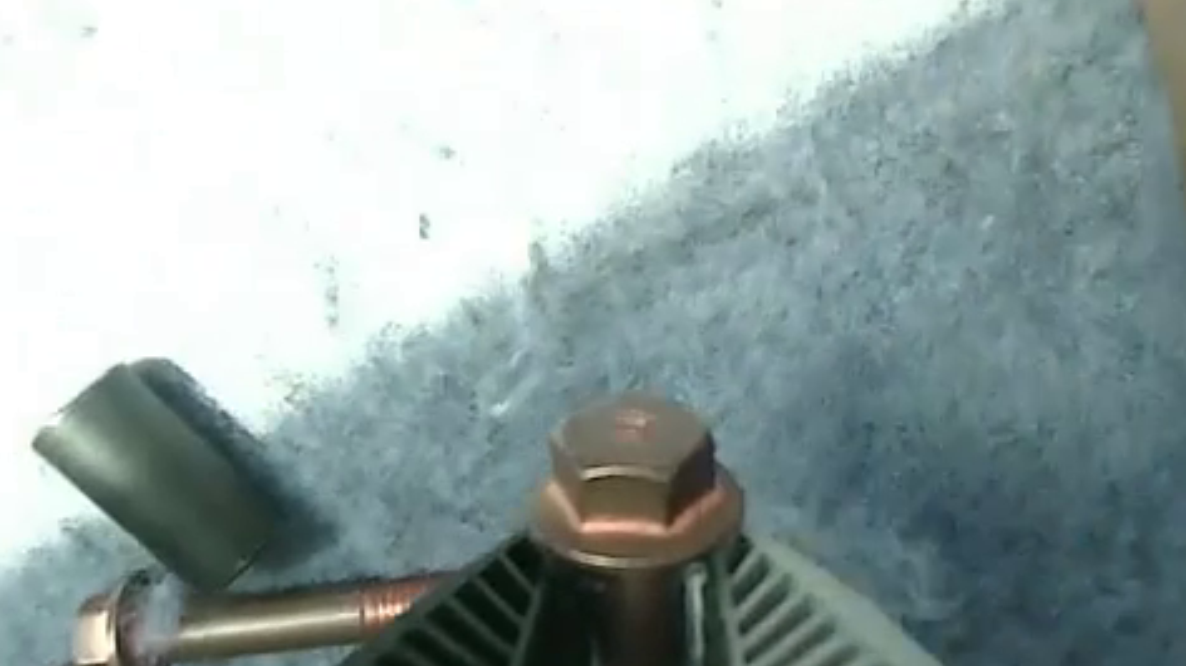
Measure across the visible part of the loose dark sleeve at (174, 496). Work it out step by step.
Actual span ≈ 2.2 cm
Edges: (136, 536), (242, 425)
Span in pixels = √((242 - 136)² + (536 - 425)²) = 153 px
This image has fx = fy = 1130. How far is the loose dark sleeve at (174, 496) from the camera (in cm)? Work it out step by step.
Depth = focal length · actual span / span in pixels = 1130 · 2.2 / 153 = 16.2 cm
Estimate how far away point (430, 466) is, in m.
0.177
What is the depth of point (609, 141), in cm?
15.7
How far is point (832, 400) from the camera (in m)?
0.170
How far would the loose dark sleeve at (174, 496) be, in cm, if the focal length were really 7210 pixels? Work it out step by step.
Depth = focal length · actual span / span in pixels = 7210 · 2.2 / 153 = 103.7 cm
